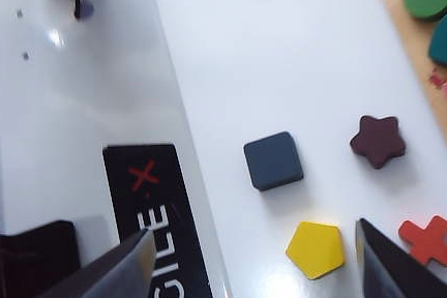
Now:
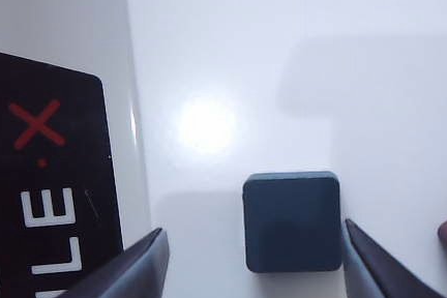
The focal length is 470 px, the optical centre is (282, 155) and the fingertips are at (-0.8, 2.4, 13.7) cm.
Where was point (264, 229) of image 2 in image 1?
[258, 164]
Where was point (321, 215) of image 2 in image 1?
[284, 149]
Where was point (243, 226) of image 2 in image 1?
[247, 168]
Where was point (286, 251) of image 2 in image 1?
[271, 172]
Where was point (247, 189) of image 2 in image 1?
[246, 148]
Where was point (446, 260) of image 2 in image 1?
[358, 159]
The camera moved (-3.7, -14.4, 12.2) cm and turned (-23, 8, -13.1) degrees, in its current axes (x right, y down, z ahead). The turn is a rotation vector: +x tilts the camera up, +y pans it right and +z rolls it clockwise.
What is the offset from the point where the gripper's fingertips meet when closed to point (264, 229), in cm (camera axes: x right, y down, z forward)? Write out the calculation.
Same point in image 1: (258, 164)
Lens distortion: small
With the camera's turn undone = (258, 164) rotated by (23, -8, 13.1) degrees = (208, -49)
Disparity in y = -49 - 229 = -278 px
Pixels from centre = -49 - 155 = -204 px
Depth = (focal length × move down - pixels from centre × move ahead) / disparity = (470 × (-14.4) - (-204) × 12.2) / (-278) = (-6768 - (-2488.8)) / (-278) = -4279.2 / (-278) = 15.4 cm
Right of the camera = (x - centre x) × depth / focal length = (264 - 282) × 15.4 / 470 = -0.6 cm
Down from the camera = (y - centre y) × depth / focal length = (229 - 155) × 15.4 / 470 = 2.4 cm
Offset = (right, down, depth) - fingertips = (-0.6, 2.4, 15.4) - (-0.8, 2.4, 13.7) = (0.2, 0.0, 1.7) cm
Would the fingertips close on that exact spot? no
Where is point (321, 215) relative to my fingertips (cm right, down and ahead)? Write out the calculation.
Same point in image 1: (284, 149)
Lens distortion: small
With the camera's turn undone = (284, 149) rotated by (23, -8, 13.1) degrees = (240, -59)
Disparity in y = -59 - 215 = -274 px
Pixels from centre = -59 - 155 = -214 px
Depth = (focal length × move down - pixels from centre × move ahead) / disparity = (470 × (-14.4) - (-214) × 12.2) / (-274) = (-6768 - (-2610.8)) / (-274) = -4157.2 / (-274) = 15.2 cm
Right of the camera = (x - centre x) × depth / focal length = (321 - 282) × 15.2 / 470 = 1.3 cm
Down from the camera = (y - centre y) × depth / focal length = (215 - 155) × 15.2 / 470 = 1.9 cm
Offset = (right, down, depth) - fingertips = (1.3, 1.9, 15.2) - (-0.8, 2.4, 13.7) = (2.1, -0.5, 1.5) cm
Would the fingertips close on that exact spot? no
